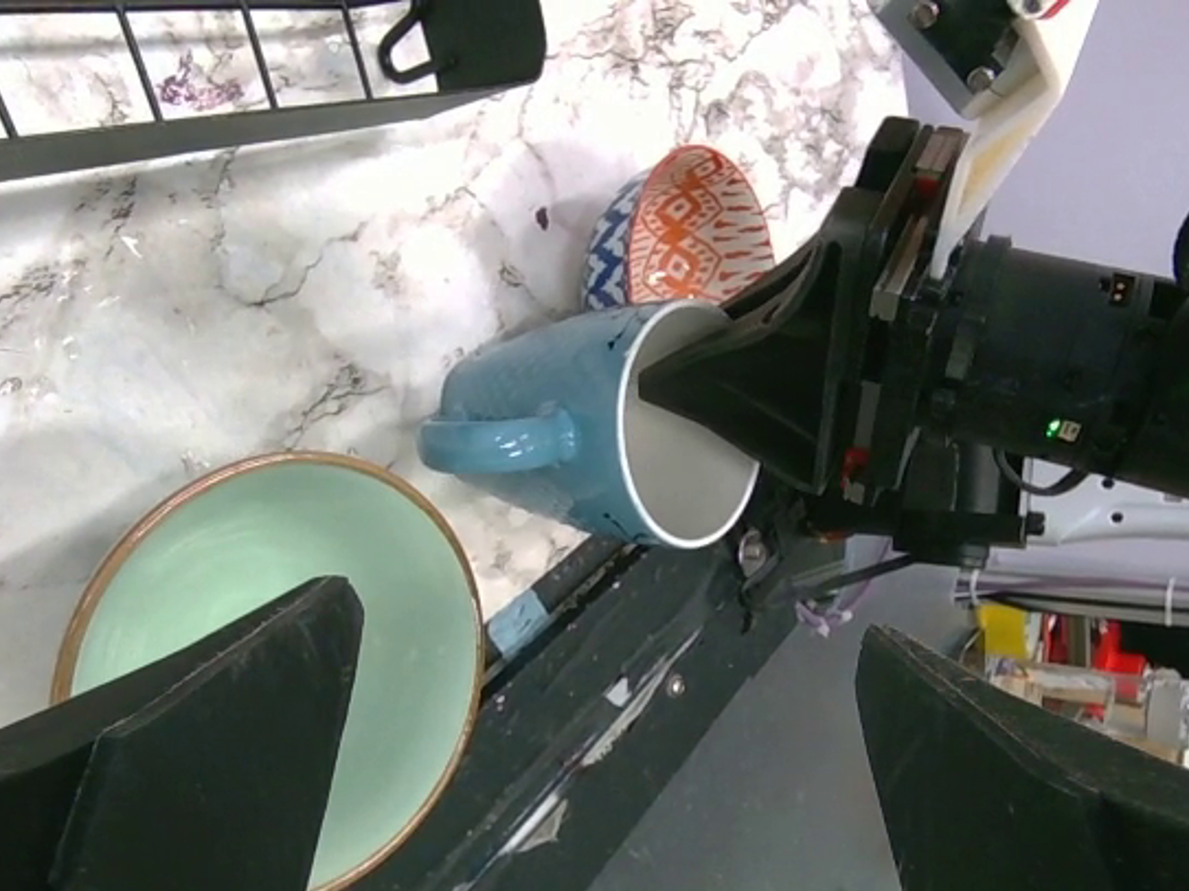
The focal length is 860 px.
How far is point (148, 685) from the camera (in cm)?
10.2
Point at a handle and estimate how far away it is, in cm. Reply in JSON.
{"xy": [457, 448], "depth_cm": 24.7}
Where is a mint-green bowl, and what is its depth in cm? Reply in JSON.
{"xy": [275, 521], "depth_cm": 24.0}
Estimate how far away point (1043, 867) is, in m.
0.080
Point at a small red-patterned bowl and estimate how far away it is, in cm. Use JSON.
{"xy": [681, 235], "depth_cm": 41.0}
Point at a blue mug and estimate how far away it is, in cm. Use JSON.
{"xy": [545, 422], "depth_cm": 25.5}
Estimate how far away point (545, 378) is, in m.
0.278
